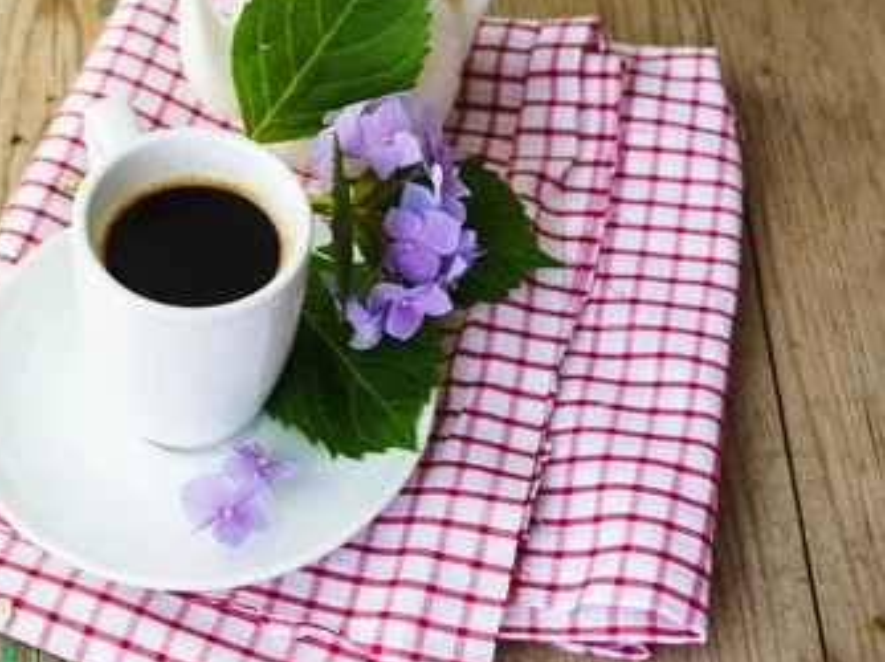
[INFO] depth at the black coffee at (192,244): 75cm
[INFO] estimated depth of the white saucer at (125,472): 76cm
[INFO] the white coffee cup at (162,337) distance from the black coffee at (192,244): 3cm
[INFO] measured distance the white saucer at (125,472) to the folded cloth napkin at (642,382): 15cm
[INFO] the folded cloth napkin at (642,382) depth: 80cm
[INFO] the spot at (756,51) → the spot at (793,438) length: 17cm
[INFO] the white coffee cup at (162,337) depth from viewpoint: 72cm
